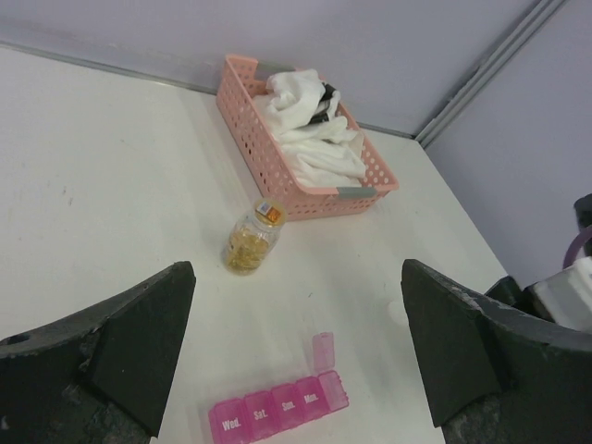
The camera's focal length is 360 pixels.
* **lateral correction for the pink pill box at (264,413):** left
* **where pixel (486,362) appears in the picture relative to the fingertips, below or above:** below
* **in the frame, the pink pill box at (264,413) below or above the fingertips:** below
